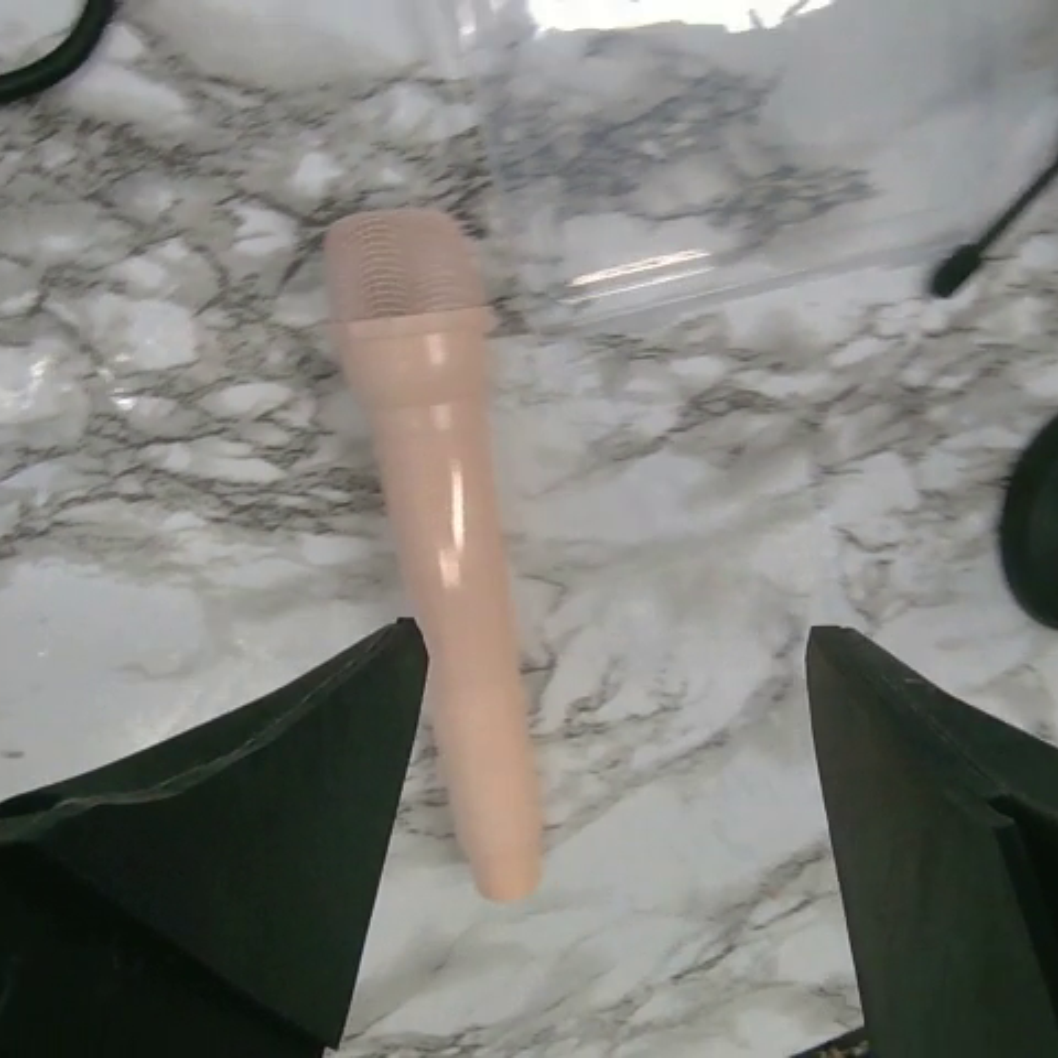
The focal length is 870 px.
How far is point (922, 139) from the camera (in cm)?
33.3
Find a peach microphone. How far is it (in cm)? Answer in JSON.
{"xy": [411, 309], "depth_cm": 24.0}
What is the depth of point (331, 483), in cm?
28.6
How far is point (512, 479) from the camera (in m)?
0.31
